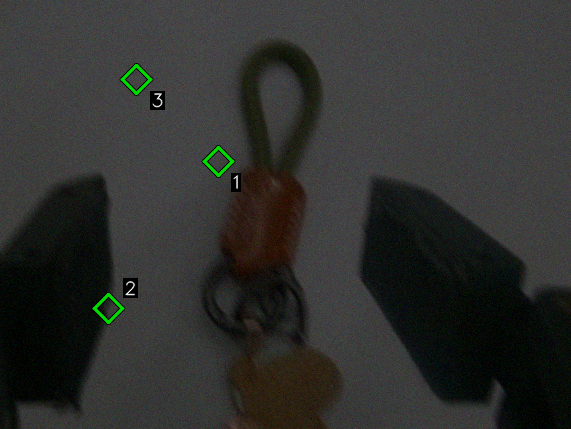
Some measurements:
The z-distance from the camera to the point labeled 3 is 7.6 inches.
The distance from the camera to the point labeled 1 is 7.5 inches.
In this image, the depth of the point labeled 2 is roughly 6.2 inches.
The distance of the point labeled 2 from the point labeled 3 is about 3.7 inches.
